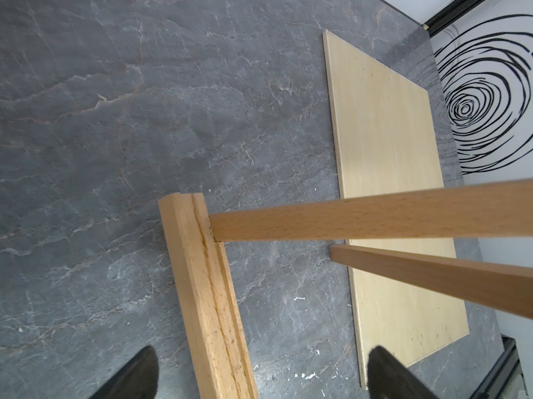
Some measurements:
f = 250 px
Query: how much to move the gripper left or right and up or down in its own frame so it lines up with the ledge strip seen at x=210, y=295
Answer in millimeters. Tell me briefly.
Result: Go 34 mm left and 28 mm down.
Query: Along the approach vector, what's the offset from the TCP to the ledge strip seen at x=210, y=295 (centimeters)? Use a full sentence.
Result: The fingertips would draw level with the ledge strip seen at x=210, y=295 after a forward move of 5.8 cm.
